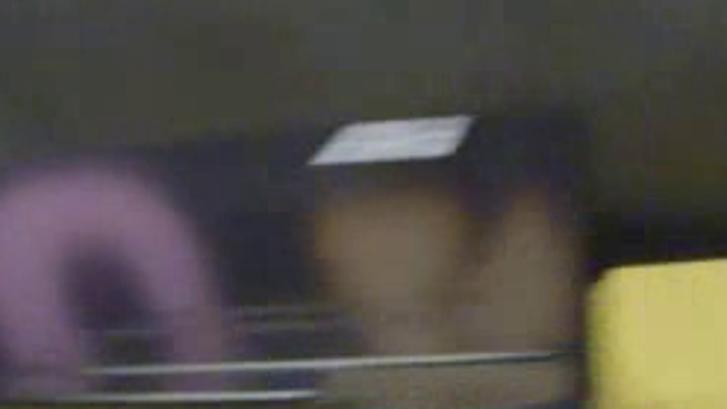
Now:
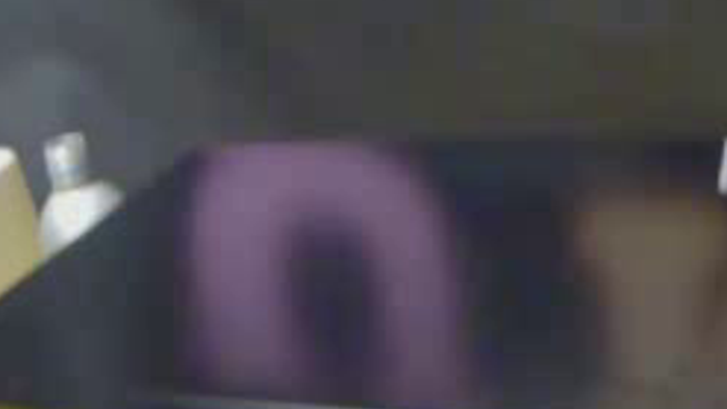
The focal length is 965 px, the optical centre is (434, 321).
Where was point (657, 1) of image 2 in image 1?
[373, 13]
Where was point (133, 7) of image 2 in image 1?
out of view
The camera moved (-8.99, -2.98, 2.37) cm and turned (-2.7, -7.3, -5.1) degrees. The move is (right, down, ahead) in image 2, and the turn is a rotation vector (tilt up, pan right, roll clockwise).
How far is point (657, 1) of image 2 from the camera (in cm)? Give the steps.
Same point in image 1: (373, 13)
Lens distortion: too large to triangulate
Estimated depth ≈ 61.6 cm
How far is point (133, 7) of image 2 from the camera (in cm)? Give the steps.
Same point in image 1: out of view, so can't triangulate
Estimated depth ≈ 75.1 cm
